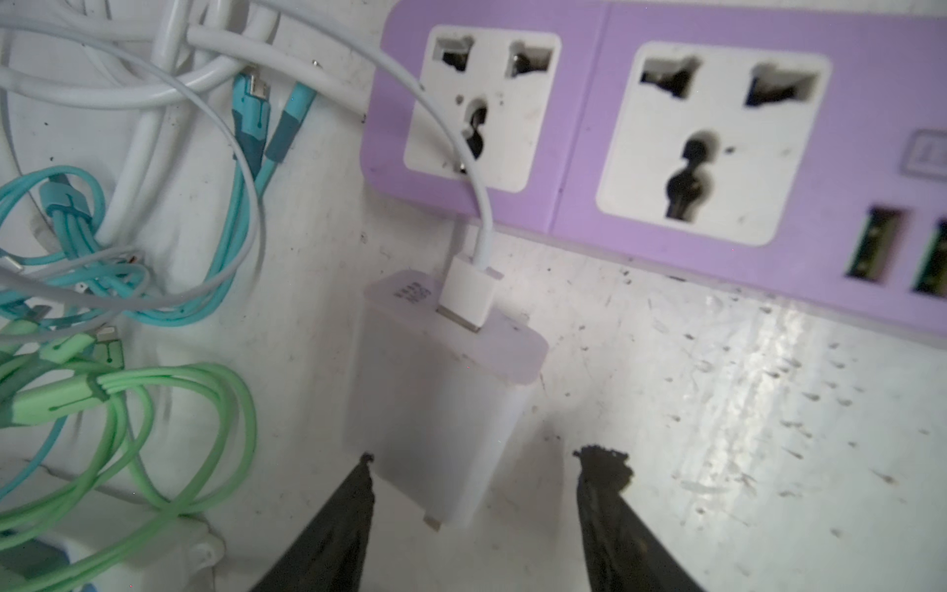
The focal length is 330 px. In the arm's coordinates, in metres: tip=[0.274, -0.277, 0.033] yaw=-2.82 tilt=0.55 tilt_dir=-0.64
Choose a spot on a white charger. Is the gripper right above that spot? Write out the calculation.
White charger: pixel (445, 381)
Going straight down, the gripper lands at: (468, 481)
Error right in the image ~ -0.001 m
Error up in the image ~ 0.030 m
Image right, in the arm's axes = (cos(yaw), sin(yaw)) = (cos(-2.82), sin(-2.82)) = (-0.949, -0.316)
Image up, in the arm's axes = (-sin(yaw), cos(yaw)) = (0.316, -0.949)
Move = error right * image right + error up * image up = -0.001 * (-0.949, -0.316) + 0.030 * (0.316, -0.949) = (0.010, -0.028) m
Target = tip + move = (0.274, -0.277) + (0.010, -0.028) = (0.284, -0.305) m
Length of the move = sqrt(0.010**2 + (-0.028)**2) = 0.030 m
Lined up (within 0.02 m)? 0.030 >= 0.02, so no
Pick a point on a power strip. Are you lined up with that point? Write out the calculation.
Power strip: pixel (728, 144)
Going straight down, the gripper lands at: (468, 481)
Error right in the image ~ 0.058 m
Error up in the image ~ 0.077 m
Image right, in the arm's axes = (cos(yaw), sin(yaw)) = (cos(-2.82), sin(-2.82)) = (-0.949, -0.316)
Image up, in the arm's axes = (-sin(yaw), cos(yaw)) = (0.316, -0.949)
Move = error right * image right + error up * image up = 0.058 * (-0.949, -0.316) + 0.077 * (0.316, -0.949) = (-0.031, -0.091) m
Target = tip + move = (0.274, -0.277) + (-0.031, -0.091) = (0.243, -0.368) m
Length of the move = sqrt((-0.031)**2 + (-0.091)**2) = 0.096 m
Lined up (within 0.02 m)? 0.096 >= 0.02, so no
